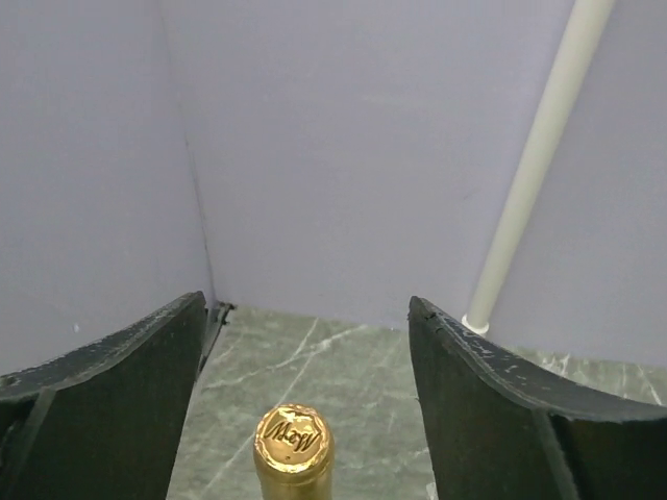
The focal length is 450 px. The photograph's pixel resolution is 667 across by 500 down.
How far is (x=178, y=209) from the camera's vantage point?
1.650 ft

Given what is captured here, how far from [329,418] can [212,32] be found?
1.389ft

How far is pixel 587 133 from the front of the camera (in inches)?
16.61

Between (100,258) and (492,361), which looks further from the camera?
(100,258)

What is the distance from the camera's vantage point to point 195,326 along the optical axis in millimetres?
137

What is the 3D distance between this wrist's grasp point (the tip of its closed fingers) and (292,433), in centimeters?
4.8

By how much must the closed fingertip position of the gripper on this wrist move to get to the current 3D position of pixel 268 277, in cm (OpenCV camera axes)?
(-8.0, 1.9, 46.2)

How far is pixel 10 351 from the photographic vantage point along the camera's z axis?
28.3 cm

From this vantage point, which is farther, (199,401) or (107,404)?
(199,401)

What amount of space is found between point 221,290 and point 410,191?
31.1 centimetres

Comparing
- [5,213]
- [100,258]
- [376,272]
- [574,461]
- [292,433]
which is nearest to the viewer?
[574,461]

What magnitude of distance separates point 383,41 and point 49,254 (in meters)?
0.32

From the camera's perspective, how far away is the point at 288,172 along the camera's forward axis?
1.661 ft

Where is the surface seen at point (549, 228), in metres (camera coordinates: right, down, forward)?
(0.233, -0.023, 0.489)

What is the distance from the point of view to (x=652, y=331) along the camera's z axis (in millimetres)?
549

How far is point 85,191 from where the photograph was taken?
0.34 m

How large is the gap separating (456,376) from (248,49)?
0.41 metres

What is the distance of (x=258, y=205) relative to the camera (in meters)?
0.54

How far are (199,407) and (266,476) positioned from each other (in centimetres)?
40.0

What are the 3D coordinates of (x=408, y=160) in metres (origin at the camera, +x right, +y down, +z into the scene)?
(0.077, -0.093, 0.472)

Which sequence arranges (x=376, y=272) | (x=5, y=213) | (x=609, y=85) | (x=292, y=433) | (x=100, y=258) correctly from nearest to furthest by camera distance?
(x=292, y=433)
(x=5, y=213)
(x=100, y=258)
(x=609, y=85)
(x=376, y=272)

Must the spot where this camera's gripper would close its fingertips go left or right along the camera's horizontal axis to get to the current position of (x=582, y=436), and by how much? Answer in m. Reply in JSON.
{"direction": "right", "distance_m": 0.037}

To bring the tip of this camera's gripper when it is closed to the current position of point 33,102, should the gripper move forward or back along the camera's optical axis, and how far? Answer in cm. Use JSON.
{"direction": "forward", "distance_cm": 13.0}

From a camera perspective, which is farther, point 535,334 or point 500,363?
point 535,334

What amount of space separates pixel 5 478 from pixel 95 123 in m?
0.34

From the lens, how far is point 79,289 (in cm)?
34.4

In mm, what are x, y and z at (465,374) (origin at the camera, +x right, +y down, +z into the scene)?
(27, 25, 92)
